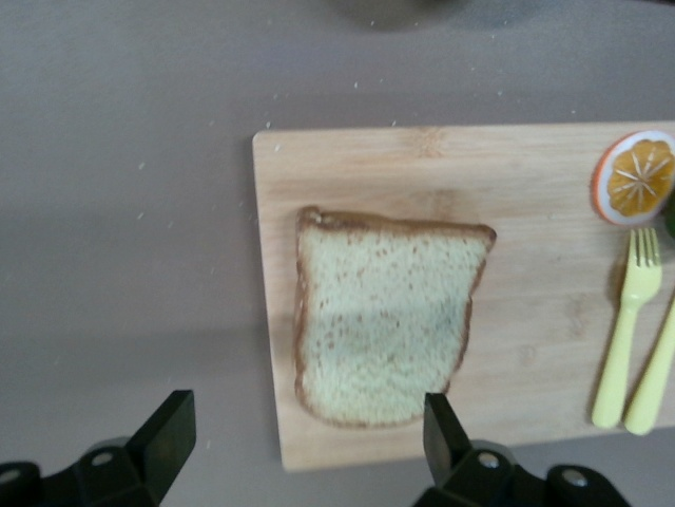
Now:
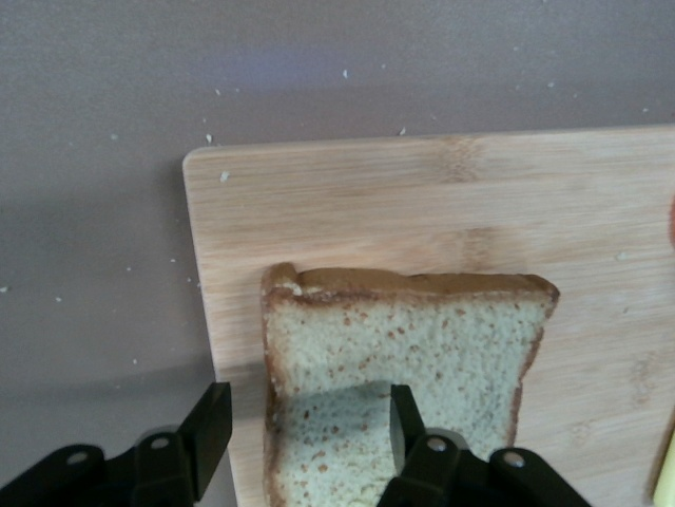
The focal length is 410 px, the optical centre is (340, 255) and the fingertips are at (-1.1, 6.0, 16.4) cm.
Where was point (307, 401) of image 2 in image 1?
[322, 295]
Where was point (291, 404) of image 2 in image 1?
[311, 296]
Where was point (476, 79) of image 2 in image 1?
[445, 89]
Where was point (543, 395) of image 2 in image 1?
[497, 319]
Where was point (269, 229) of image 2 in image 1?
[303, 183]
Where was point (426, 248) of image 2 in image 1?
[407, 202]
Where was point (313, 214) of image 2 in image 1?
[331, 175]
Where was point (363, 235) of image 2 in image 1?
[364, 190]
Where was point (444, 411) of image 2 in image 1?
[415, 314]
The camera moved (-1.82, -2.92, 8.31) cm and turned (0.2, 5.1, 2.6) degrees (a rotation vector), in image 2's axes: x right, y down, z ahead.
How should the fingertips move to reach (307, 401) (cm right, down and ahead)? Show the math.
In image 1: (322, 295)
Lens distortion: small
Corrected for the turn = (322, 295) rotated by (-0.2, -5.1, -2.6) degrees = (287, 298)
Disparity in y = 298 - 401 = -103 px
Pixels from centre = 298 - 255 = 43 px
Depth = (focal length × move down - pixels from centre × move ahead) / disparity = (410 × (-2.92) - 43 × 8.31) / (-103) = (-1197.2 - 357.33) / (-103) = -1554.53 / (-103) = 15.1 cm
Right of the camera = (x - centre x) × depth / focal length = (307 - 340) × 15.1 / 410 = -1.2 cm
Down from the camera = (y - centre y) × depth / focal length = (401 - 255) × 15.1 / 410 = 5.4 cm
From the fingertips = (right, down, depth) - fingertips = (-1.2, 5.4, 15.1) - (-1.1, 6.0, 16.4) = (-0.1, -0.6, -1.3) cm
Between the fingers? yes
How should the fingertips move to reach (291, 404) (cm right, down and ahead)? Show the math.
In image 1: (311, 296)
Lens distortion: small
Corrected for the turn = (311, 296) rotated by (-0.2, -5.1, -2.6) degrees = (276, 300)
Disparity in y = 300 - 404 = -104 px
Pixels from centre = 300 - 255 = 45 px
Depth = (focal length × move down - pixels from centre × move ahead) / disparity = (410 × (-2.92) - 45 × 8.31) / (-104) = (-1197.2 - 373.95) / (-104) = -1571.15 / (-104) = 15.1 cm
Right of the camera = (x - centre x) × depth / focal length = (291 - 340) × 15.1 / 410 = -1.8 cm
Down from the camera = (y - centre y) × depth / focal length = (404 - 255) × 15.1 / 410 = 5.5 cm
From the fingertips = (right, down, depth) - fingertips = (-1.8, 5.5, 15.1) - (-1.1, 6.0, 16.4) = (-0.7, -0.5, -1.3) cm
Between the fingers? yes
